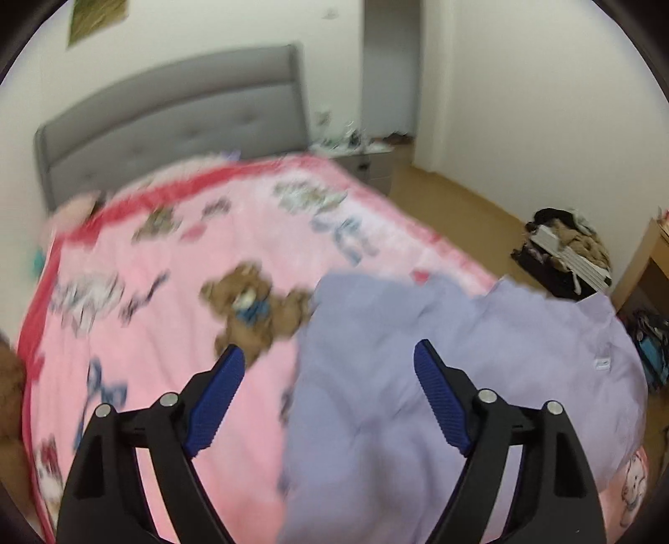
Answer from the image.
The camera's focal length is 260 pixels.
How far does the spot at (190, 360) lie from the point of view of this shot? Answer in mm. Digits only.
352
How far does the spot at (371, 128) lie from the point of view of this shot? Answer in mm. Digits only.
3209
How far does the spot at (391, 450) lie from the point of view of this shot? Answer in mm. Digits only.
150
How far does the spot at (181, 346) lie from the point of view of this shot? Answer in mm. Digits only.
370
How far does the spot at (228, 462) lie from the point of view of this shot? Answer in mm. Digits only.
247
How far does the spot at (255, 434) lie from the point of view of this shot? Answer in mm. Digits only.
279
